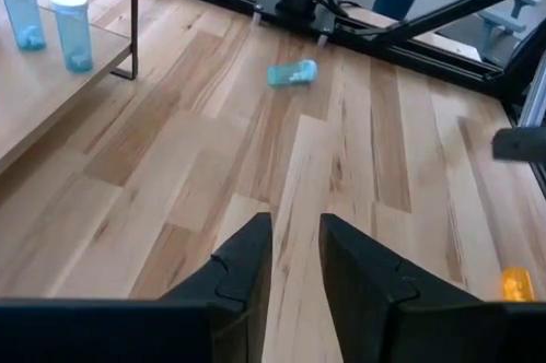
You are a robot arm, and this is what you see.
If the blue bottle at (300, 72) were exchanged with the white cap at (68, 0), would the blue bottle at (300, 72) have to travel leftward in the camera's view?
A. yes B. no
A
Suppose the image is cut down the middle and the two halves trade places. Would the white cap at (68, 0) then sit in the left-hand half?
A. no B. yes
A
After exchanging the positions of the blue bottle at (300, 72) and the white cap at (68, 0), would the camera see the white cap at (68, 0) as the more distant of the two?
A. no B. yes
B
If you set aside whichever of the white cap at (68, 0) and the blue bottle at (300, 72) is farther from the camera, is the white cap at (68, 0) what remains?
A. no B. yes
B
